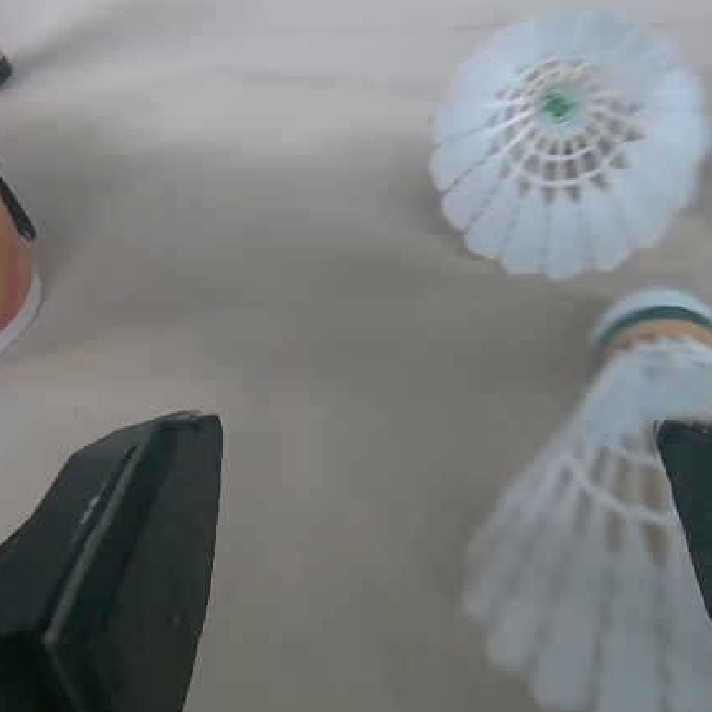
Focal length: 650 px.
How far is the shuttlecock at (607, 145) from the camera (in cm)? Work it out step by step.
True size ~ 8.0 cm
Edge pixels: (436, 145), (707, 145)
Size in pixels = 707 - 436 = 271 px
Distance from the camera = focal length * true size / size in pixels = 650 * 8.0 / 271 = 19.2 cm
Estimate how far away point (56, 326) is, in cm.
21.2
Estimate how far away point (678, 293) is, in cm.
15.8
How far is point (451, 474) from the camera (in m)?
0.137
